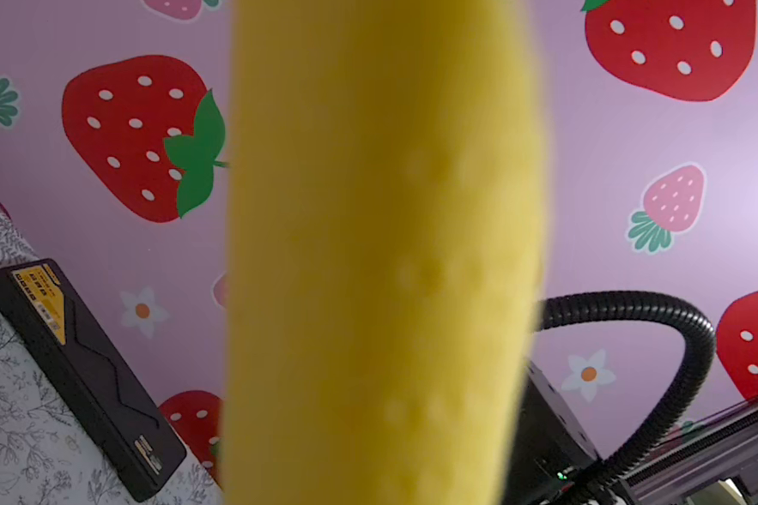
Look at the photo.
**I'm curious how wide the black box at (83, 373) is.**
My estimate is 0.074 meters.

